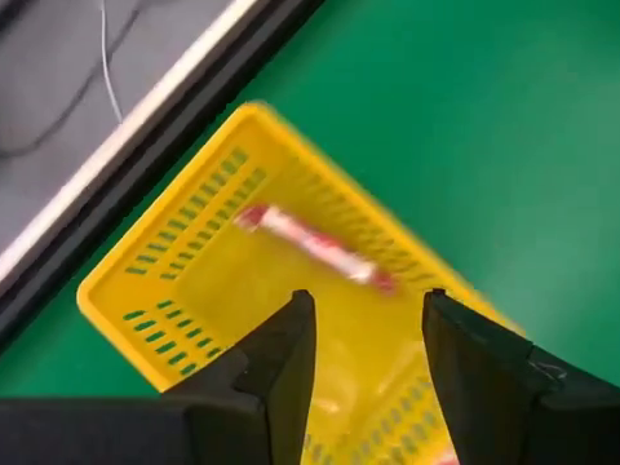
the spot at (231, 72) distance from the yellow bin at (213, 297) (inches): 5
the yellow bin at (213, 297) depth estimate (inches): 9
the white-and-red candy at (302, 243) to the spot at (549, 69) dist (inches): 6
